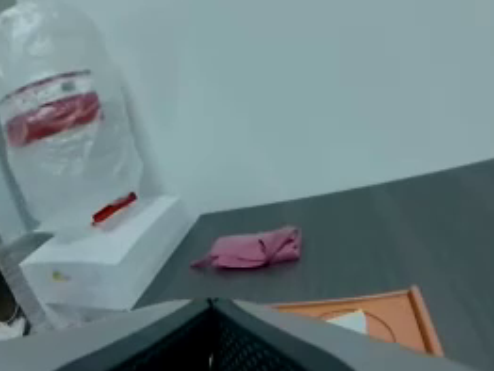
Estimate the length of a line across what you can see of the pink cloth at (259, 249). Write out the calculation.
Real span: about 17.1 cm
Edge pixels: (203, 258), (300, 243)
Span in pixels = sqrt((300 - 203)^2 + (258 - 243)^2) = 98 px
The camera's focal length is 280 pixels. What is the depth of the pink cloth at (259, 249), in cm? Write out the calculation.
Distance = focal length * real span / span in pixels = 280 * 17.1 / 98 = 48.9 cm
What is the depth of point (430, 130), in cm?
51.2
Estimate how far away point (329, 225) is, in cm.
49.5
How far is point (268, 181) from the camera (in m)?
0.650
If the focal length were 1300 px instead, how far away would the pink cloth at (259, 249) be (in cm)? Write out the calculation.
Distance = focal length * real span / span in pixels = 1300 * 17.1 / 98 = 226.8 cm
